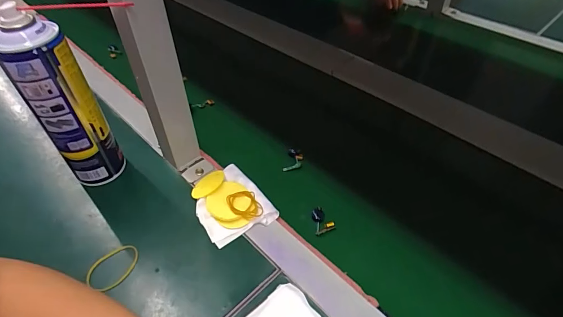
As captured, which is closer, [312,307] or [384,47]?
[312,307]

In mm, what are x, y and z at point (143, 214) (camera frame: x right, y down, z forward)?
(-179, 72, 442)

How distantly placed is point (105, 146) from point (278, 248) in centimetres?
25.9

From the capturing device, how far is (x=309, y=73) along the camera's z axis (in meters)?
1.149

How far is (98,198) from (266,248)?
9.62 inches

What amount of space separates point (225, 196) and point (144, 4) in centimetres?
23.5

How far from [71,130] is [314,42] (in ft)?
1.707

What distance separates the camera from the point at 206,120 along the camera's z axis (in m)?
0.609

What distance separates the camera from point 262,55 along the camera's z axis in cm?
112.7

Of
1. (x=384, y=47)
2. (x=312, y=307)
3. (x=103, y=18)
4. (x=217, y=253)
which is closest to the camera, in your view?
(x=312, y=307)

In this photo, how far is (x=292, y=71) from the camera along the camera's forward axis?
1166 millimetres

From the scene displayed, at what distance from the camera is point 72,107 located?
0.383 metres

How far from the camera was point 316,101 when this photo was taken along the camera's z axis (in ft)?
4.100

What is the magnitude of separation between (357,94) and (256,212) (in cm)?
89.0

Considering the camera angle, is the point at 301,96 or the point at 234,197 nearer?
the point at 234,197

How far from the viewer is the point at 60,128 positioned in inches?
15.49

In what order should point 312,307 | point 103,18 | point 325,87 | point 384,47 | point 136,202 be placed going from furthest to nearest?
point 325,87 > point 384,47 > point 103,18 > point 136,202 > point 312,307

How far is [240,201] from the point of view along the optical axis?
42.6 centimetres

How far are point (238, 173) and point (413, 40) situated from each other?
0.785 metres

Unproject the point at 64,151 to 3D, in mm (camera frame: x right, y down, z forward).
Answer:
(-267, -8, 419)

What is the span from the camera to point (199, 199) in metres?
0.431

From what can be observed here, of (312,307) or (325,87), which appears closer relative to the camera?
(312,307)

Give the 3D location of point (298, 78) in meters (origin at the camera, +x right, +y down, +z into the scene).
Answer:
(0.059, -0.277, 1.189)
